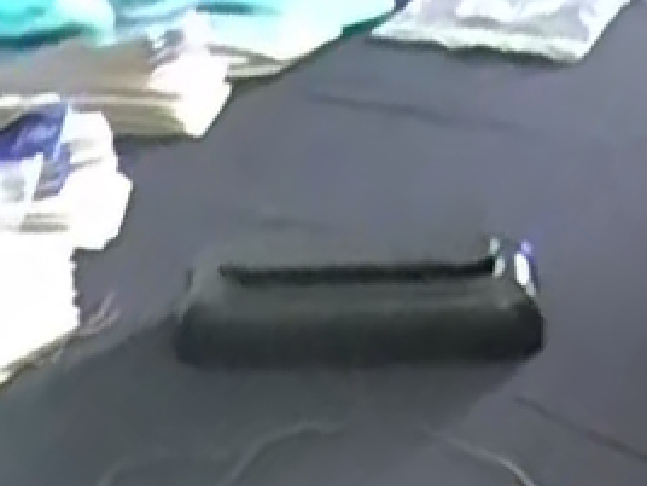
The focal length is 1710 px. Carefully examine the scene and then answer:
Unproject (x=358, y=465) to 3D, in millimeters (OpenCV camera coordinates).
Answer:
(10, 60, 465)

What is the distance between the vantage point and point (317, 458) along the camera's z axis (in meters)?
0.469

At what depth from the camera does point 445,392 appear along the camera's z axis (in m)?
0.485

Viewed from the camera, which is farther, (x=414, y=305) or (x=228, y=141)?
(x=228, y=141)

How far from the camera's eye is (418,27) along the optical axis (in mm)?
784

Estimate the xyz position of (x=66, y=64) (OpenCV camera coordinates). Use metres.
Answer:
(-0.098, -0.068, 0.665)

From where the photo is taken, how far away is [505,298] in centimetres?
50.0

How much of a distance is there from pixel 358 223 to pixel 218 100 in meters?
0.132

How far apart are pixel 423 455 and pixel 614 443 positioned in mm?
52

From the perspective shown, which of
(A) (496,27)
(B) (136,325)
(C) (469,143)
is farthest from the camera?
(A) (496,27)

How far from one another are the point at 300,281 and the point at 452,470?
0.089 meters

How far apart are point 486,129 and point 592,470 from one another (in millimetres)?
256

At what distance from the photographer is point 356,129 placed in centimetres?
69.5

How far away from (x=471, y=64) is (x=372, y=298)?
25.8 cm

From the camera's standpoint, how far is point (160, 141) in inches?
26.94

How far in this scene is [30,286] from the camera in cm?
54.0

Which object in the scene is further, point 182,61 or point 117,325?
point 182,61

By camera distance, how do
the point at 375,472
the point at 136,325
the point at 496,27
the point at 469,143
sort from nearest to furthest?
the point at 375,472 < the point at 136,325 < the point at 469,143 < the point at 496,27

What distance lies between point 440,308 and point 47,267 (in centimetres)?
12.6

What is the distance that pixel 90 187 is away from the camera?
60.2 centimetres

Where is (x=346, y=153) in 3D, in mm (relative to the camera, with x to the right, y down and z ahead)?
(9, -35, 677)

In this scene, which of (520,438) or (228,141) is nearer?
(520,438)

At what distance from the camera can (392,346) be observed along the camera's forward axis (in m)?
0.499
